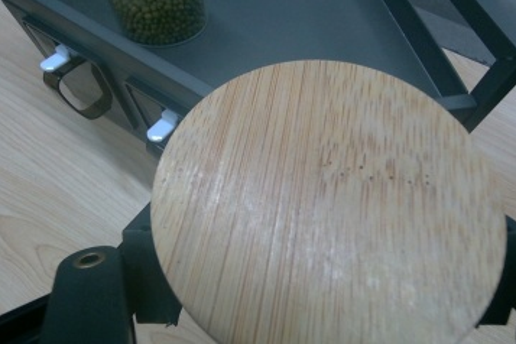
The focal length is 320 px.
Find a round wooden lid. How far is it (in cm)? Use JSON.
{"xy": [330, 218], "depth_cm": 6.1}
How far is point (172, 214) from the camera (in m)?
0.064
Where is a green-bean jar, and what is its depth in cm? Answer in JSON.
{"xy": [161, 20], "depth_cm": 18.4}
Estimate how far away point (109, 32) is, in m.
0.178
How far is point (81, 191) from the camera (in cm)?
26.1
